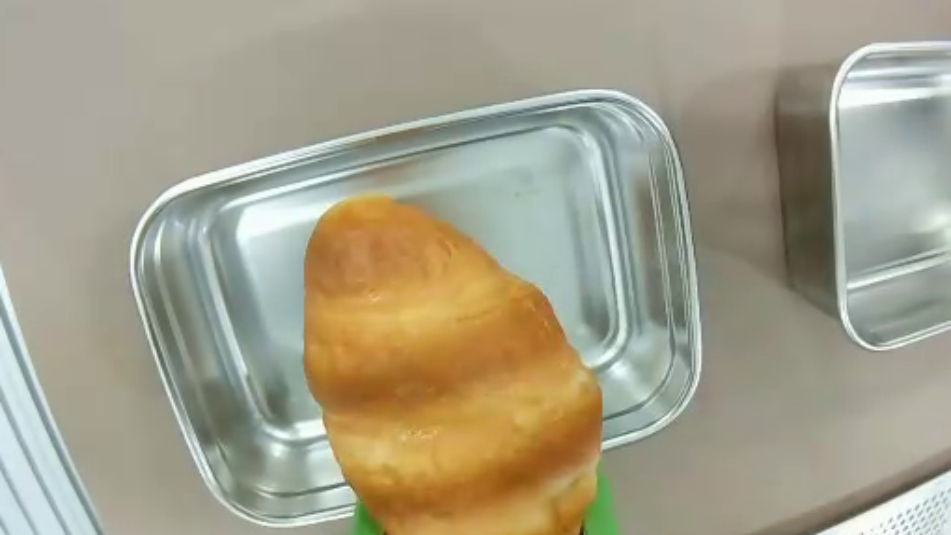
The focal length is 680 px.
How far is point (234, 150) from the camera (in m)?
0.247
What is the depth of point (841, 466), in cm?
34.0
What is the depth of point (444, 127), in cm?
21.3
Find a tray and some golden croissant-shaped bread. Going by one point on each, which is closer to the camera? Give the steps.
Tray: at (564, 183), depth ≈ 26.7 cm
Golden croissant-shaped bread: at (452, 388), depth ≈ 10.8 cm
Depths: 10.8 < 26.7
Answer: golden croissant-shaped bread
